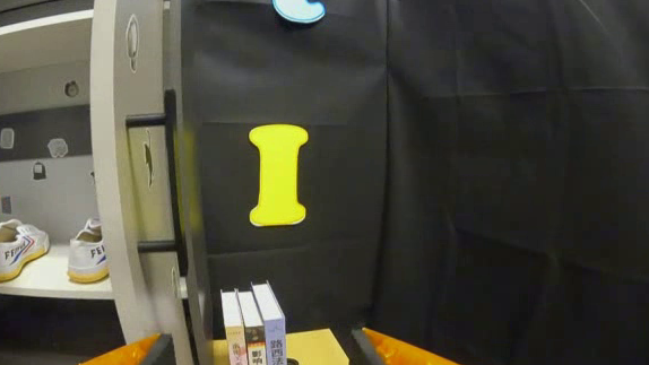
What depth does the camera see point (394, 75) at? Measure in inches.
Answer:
42.8 inches
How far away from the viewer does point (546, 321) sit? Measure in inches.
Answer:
25.2 inches
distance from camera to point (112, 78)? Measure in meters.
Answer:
0.178 meters
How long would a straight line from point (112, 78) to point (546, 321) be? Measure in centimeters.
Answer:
88.6 centimeters
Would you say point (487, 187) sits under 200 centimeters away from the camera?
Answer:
yes
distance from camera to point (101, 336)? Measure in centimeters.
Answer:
54.9 centimeters
